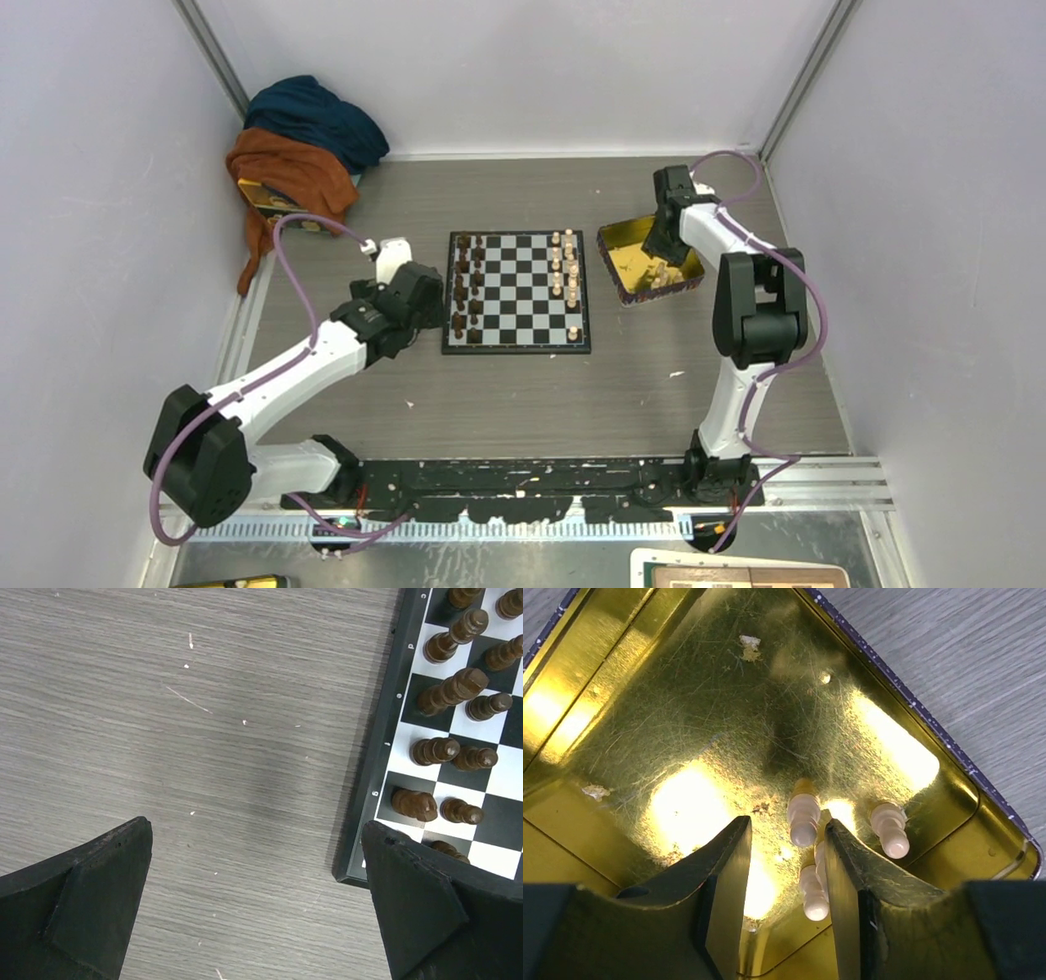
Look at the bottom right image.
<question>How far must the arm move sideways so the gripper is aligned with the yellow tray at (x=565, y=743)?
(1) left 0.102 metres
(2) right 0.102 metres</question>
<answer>1</answer>
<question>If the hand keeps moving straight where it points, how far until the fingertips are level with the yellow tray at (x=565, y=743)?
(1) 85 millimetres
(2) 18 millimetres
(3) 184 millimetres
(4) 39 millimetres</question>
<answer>4</answer>
